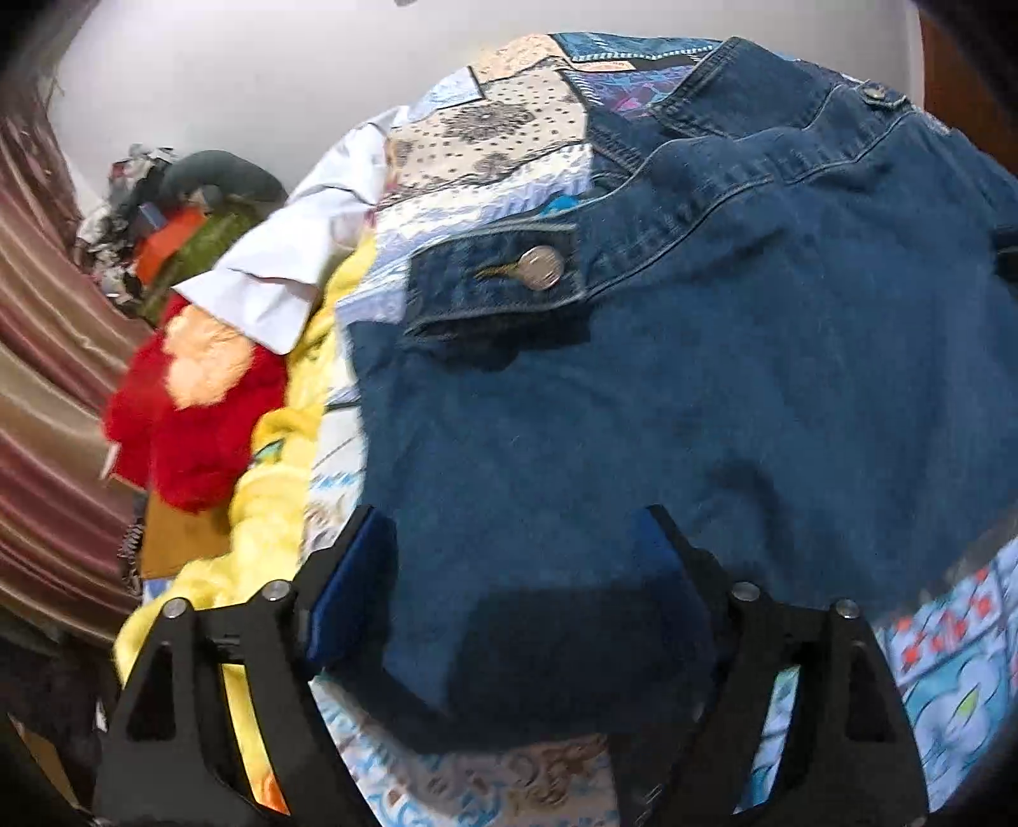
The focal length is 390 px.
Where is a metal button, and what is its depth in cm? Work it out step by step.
Pixel: (539, 268)
Edges: (525, 252), (556, 283)
Span in the image = √((556 - 525)² + (283 - 252)²) = 44 px
Physical span ≈ 1.7 cm
Distance from the camera = focal length · physical span / span in the image = 390 · 1.7 / 44 = 15.1 cm
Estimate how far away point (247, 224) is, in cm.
109.6
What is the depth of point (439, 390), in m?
0.161
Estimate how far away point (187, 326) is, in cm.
29.2
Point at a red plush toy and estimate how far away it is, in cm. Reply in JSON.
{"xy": [189, 403], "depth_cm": 26.6}
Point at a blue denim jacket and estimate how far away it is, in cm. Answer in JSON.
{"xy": [691, 328], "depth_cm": 14.7}
